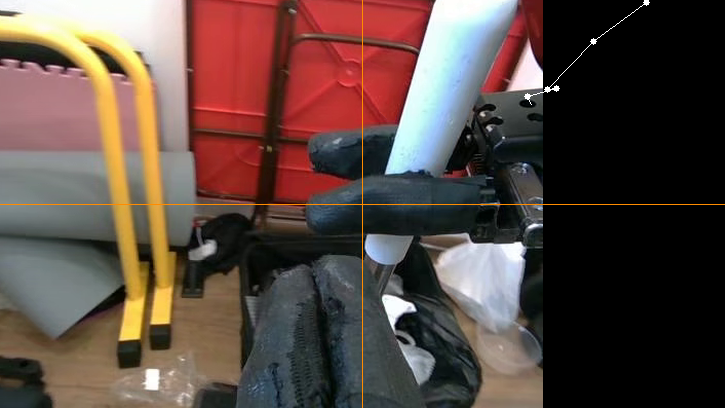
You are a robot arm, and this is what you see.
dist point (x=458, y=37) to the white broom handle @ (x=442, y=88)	18mm
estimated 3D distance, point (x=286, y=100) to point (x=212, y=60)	200mm
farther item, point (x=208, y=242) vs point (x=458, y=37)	point (x=208, y=242)
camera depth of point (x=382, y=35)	950mm
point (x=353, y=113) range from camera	1052mm
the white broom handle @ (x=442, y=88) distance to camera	137mm
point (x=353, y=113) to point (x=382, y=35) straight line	194mm
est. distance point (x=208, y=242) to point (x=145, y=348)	333mm
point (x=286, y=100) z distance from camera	1038mm
